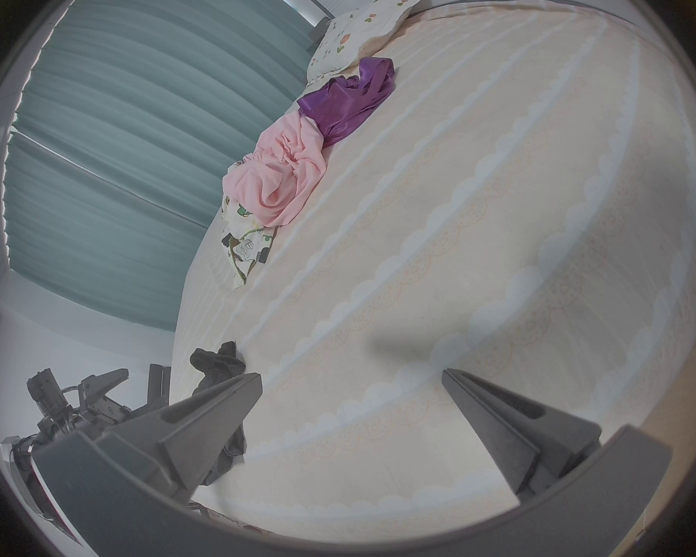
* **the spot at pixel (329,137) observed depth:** 298 millimetres
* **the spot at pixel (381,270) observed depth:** 159 millimetres
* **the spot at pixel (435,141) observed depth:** 162 millimetres
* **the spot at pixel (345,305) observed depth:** 173 millimetres
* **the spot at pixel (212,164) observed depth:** 1152 millimetres
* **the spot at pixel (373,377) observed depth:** 133 millimetres
